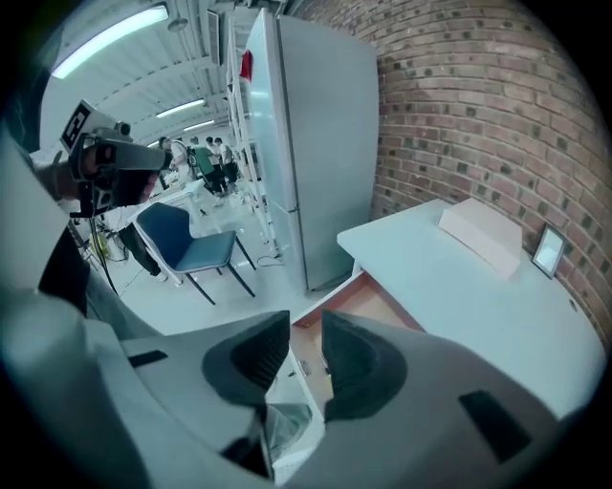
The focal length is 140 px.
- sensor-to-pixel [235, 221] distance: 2188 millimeters
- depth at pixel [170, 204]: 835 millimeters
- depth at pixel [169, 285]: 1236 millimeters
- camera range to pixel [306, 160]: 530 millimeters
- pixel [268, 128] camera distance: 476 millimeters
